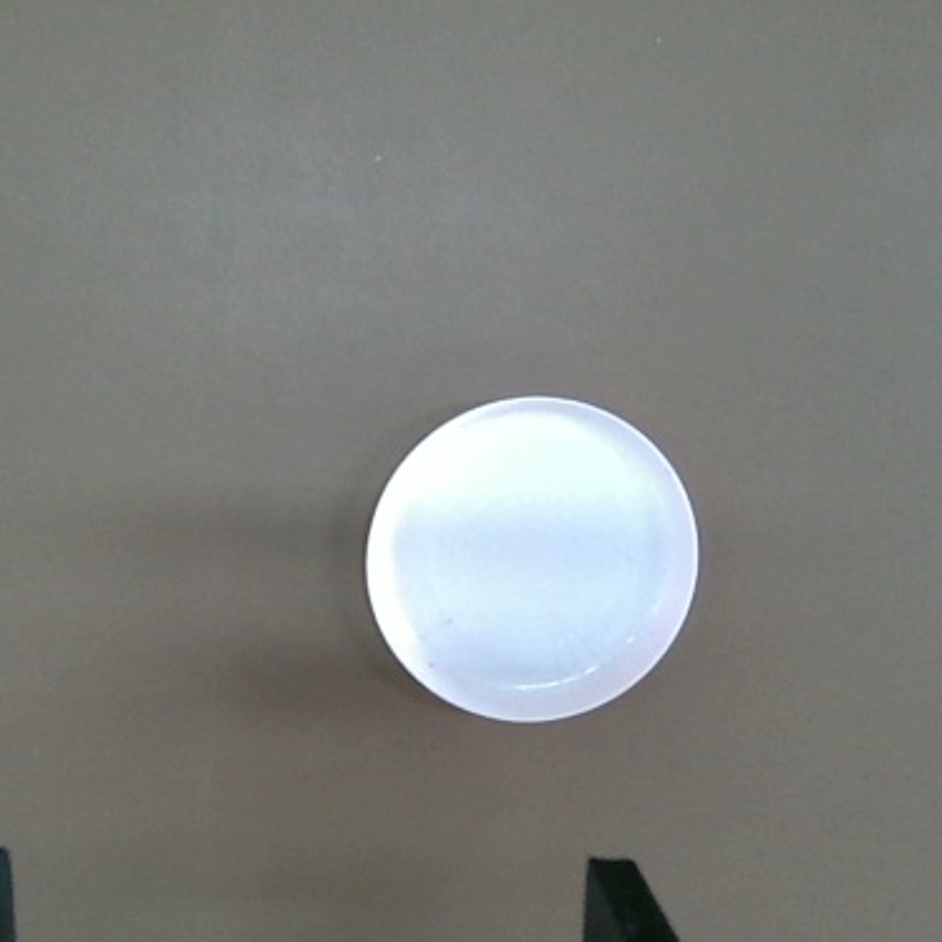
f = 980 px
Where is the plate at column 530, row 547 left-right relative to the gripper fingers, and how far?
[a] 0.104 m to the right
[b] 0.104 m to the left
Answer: [a]
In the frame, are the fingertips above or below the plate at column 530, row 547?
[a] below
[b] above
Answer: [a]
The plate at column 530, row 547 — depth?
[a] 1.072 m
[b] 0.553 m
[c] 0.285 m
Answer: [b]
